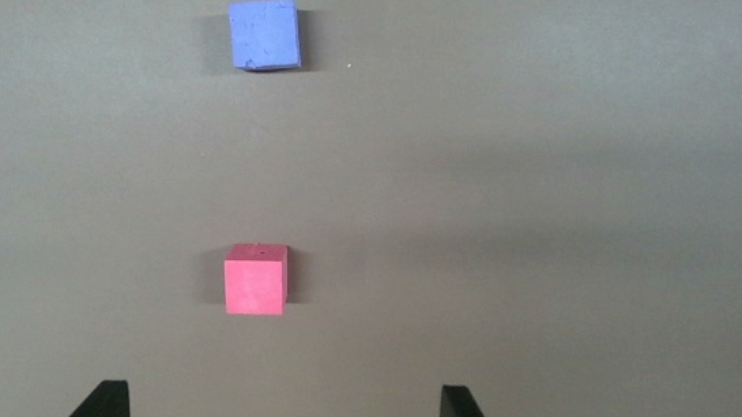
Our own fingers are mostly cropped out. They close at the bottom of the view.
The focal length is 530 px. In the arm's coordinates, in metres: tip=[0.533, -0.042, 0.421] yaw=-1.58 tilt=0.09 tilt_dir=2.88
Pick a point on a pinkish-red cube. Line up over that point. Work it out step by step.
Pinkish-red cube: at (255, 280)
Spot straight below the gripper: (318, 203)
Error right in the picture ≈ -0.065 m
Error up in the picture ≈ -0.070 m
Picture right, in the arm's axes = (cos(yaw), sin(yaw)) = (cos(-1.58), sin(-1.58)) = (-0.009, -1.000)
Picture up, in the arm's axes = (-sin(yaw), cos(yaw)) = (1.000, -0.009)
Move = error right · picture right + error up · picture up = -0.065 · (-0.009, -1.000) + (-0.070) · (1.000, -0.009) = (-0.069, 0.066) m
Goal = tip + move = (0.533, -0.042) + (-0.069, 0.066) = (0.464, 0.024) m
Distance to move = √((-0.069)² + 0.066²) = 0.095 m
Lined up before moving (within 0.02 m)? 0.095 ≥ 0.02, so no
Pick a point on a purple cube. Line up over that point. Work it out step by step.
Purple cube: at (266, 33)
Spot straight below the gripper: (318, 203)
Error right in the picture ≈ -0.045 m
Error up in the picture ≈ 0.172 m
Picture right, in the arm's axes = (cos(yaw), sin(yaw)) = (cos(-1.58), sin(-1.58)) = (-0.009, -1.000)
Picture up, in the arm's axes = (-sin(yaw), cos(yaw)) = (1.000, -0.009)
Move = error right · picture right + error up · picture up = -0.045 · (-0.009, -1.000) + 0.172 · (1.000, -0.009) = (0.172, 0.043) m
Goal = tip + move = (0.533, -0.042) + (0.172, 0.043) = (0.705, 0.001) m
Distance to move = √(0.172² + 0.043²) = 0.177 m
Lined up before moving (within 0.02 m)? 0.177 ≥ 0.02, so no
